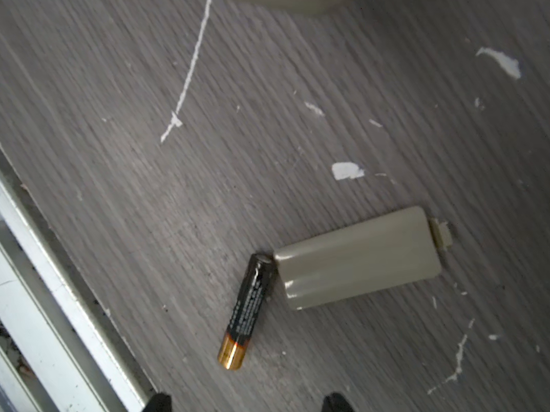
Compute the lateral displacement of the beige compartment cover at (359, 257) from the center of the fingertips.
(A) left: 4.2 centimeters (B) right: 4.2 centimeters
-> B
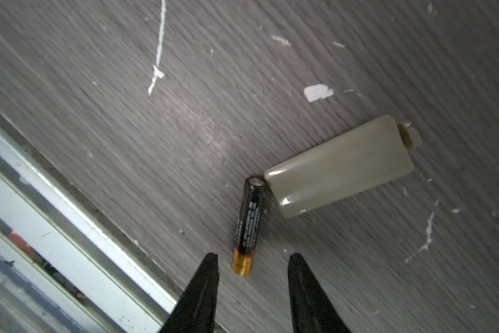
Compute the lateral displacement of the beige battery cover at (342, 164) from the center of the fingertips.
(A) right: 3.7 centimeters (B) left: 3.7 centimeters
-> A
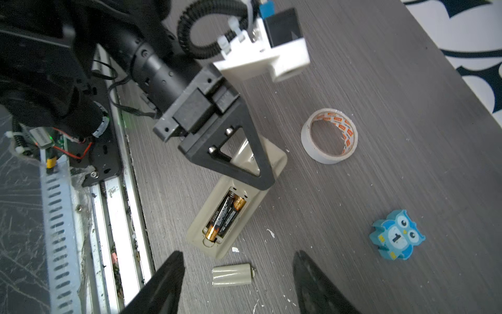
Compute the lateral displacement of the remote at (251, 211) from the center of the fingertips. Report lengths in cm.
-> right: 1.4 centimeters
